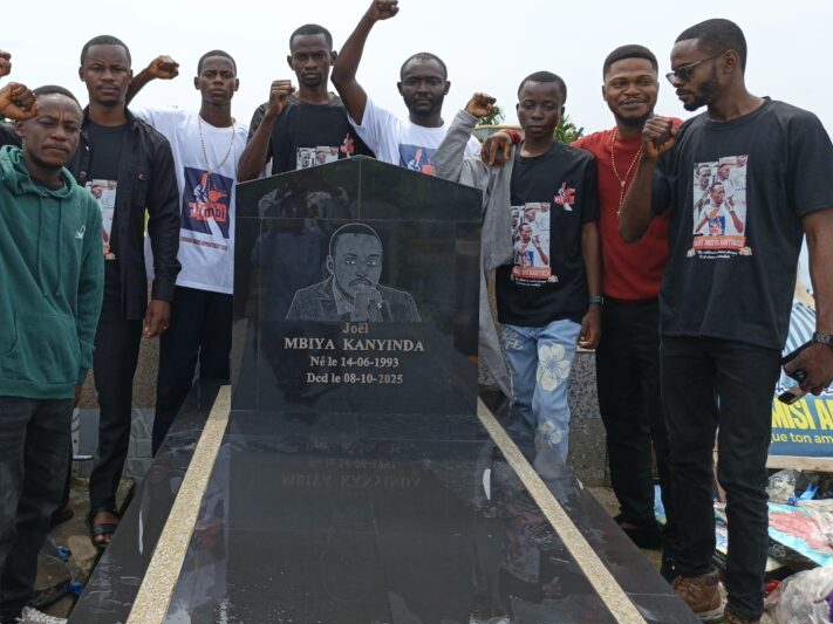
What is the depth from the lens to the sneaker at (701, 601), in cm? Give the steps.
Edge pixels: (672, 587), (723, 587)
Actual size across the view ≈ 14.4 cm
Apparent size = 723 − 672 = 51 px
Focal length ≈ 800 px
Depth = focal length × actual size ÷ apparent size = 800 × 14.4 ÷ 51 = 225.9 cm
